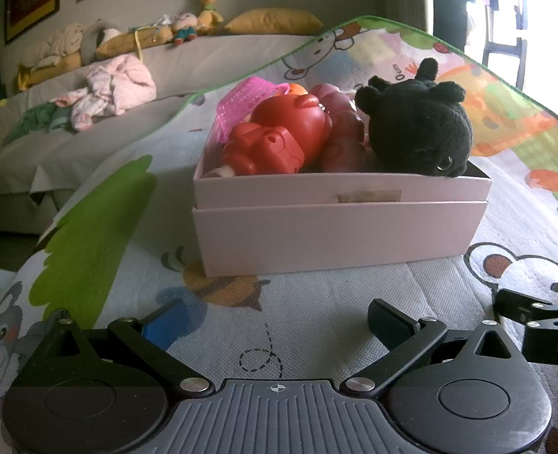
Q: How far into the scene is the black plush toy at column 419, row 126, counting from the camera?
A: 132 millimetres
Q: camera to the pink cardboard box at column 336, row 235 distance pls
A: 163 millimetres
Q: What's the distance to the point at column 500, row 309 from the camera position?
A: 139 millimetres
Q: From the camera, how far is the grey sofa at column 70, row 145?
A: 756 millimetres
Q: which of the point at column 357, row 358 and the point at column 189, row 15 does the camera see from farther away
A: the point at column 189, row 15
